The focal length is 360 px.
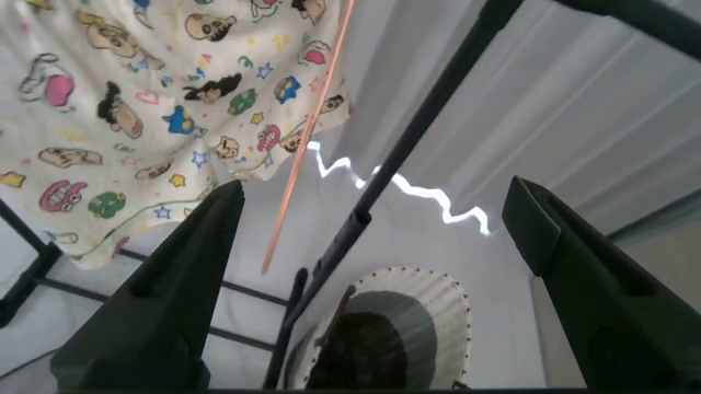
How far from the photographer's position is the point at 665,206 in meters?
1.280

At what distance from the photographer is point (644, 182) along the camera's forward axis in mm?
1245

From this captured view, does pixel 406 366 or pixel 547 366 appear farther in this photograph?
pixel 547 366

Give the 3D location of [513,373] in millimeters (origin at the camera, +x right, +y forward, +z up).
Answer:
(604, 1277, -652)

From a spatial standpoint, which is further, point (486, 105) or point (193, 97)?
point (486, 105)

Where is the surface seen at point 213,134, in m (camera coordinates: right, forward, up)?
(-0.190, 0.504, 0.087)

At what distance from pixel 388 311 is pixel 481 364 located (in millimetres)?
490

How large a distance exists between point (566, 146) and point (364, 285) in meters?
0.905

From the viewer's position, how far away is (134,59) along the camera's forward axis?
1.147 ft

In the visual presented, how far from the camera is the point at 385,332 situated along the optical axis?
3.630 feet

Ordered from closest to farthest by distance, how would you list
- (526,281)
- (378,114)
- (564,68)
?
(564,68), (378,114), (526,281)

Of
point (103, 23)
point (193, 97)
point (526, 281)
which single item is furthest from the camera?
point (526, 281)

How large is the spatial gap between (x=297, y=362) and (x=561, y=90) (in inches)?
42.19

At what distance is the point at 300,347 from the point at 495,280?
0.909m

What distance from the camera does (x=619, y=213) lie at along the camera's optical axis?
4.582 feet

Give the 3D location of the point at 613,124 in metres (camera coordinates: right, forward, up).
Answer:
(0.841, 1.108, 0.222)

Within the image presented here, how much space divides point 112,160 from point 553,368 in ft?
4.973

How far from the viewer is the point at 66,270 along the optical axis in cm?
102.0

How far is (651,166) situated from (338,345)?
3.955 feet

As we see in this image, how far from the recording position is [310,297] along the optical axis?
78.0 centimetres

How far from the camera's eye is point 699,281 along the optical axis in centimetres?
98.4

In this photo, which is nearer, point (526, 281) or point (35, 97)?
point (35, 97)

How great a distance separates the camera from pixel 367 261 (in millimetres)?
1336
